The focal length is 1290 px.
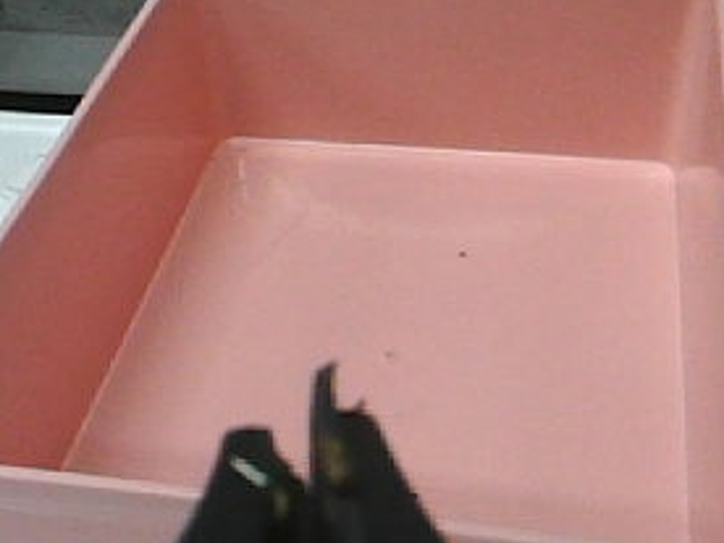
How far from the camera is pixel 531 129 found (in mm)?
601

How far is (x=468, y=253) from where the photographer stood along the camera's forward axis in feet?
1.82

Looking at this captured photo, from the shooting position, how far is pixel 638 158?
601 millimetres

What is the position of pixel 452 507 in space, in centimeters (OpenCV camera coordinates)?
(3.0, 8.0, 45.1)

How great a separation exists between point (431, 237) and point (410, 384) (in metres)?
0.09

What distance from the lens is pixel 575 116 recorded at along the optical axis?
59.3 centimetres

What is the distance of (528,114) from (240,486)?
20.11 inches

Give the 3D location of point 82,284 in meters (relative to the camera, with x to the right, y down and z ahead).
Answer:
(-0.104, 0.005, 0.476)

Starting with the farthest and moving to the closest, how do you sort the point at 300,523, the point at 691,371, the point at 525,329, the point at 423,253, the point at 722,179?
the point at 423,253 > the point at 525,329 > the point at 691,371 > the point at 722,179 > the point at 300,523

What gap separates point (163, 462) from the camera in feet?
1.54

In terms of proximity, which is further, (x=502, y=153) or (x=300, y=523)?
(x=502, y=153)

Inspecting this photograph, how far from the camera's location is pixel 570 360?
504 millimetres

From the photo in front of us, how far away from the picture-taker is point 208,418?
0.48m

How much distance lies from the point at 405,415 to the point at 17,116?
29.9 cm

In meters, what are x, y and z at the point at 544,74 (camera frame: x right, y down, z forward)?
(0.082, -0.089, 0.582)

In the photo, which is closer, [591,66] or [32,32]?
[591,66]

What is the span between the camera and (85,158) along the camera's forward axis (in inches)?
18.53

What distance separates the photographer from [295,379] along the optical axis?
50.0 centimetres

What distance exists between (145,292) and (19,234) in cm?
12.0

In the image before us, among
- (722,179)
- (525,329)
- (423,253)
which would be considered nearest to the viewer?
(722,179)

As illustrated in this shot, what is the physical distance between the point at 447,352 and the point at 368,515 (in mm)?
414

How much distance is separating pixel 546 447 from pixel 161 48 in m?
0.23
